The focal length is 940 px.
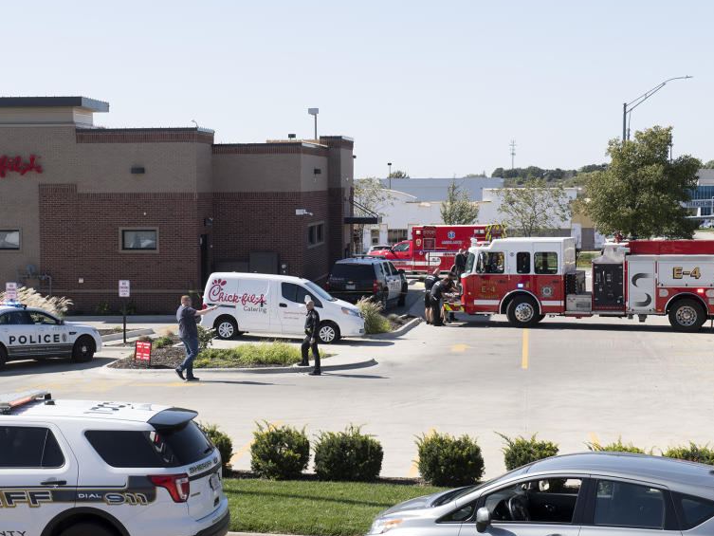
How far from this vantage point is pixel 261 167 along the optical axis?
3686 cm

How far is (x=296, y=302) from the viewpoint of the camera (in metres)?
26.5

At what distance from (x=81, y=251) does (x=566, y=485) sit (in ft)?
96.4

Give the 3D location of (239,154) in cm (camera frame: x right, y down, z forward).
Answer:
(-459, -444, 3667)

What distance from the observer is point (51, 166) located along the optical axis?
34246mm

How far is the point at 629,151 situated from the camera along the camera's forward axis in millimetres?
44629

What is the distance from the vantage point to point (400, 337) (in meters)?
28.6

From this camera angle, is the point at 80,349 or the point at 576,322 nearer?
the point at 80,349

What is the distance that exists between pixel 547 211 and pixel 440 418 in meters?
60.9

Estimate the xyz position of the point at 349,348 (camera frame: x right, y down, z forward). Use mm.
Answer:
(-211, 2214, 25958)

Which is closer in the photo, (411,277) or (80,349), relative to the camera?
(80,349)

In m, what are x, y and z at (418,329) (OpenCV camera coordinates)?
(2.00, 2.00, 30.79)

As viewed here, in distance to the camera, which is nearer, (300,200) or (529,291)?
(529,291)

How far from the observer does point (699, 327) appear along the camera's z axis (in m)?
28.7

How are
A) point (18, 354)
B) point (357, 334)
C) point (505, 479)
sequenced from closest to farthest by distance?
point (505, 479) < point (18, 354) < point (357, 334)

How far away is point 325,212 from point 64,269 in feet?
44.7

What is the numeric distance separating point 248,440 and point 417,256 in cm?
3432

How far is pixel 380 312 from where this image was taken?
33505 millimetres

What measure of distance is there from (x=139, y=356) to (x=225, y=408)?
17.3 ft

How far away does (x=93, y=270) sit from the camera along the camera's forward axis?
34508 millimetres

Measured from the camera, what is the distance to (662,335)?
28.4m

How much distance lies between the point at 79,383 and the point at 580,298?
53.7ft

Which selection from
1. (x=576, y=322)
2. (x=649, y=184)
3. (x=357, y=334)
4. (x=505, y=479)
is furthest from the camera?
(x=649, y=184)
